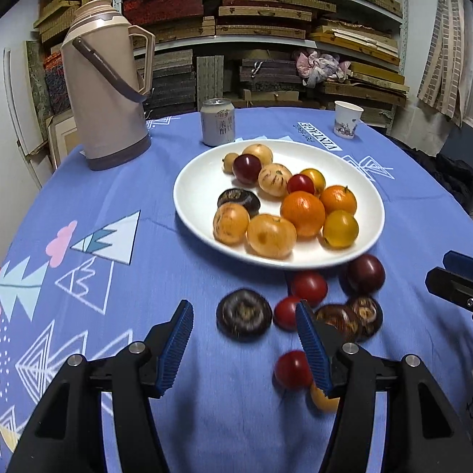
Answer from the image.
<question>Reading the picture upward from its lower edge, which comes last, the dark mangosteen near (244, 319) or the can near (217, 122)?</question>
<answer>the can</answer>
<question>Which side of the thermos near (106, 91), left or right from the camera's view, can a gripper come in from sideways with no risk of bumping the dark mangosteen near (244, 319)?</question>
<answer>left</answer>
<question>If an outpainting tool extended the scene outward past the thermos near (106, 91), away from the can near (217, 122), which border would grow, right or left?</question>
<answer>left</answer>
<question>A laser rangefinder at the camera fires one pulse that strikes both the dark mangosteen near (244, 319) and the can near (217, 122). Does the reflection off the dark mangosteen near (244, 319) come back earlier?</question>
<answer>yes</answer>
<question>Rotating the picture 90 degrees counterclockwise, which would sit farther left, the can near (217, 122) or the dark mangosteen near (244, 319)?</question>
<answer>the can</answer>
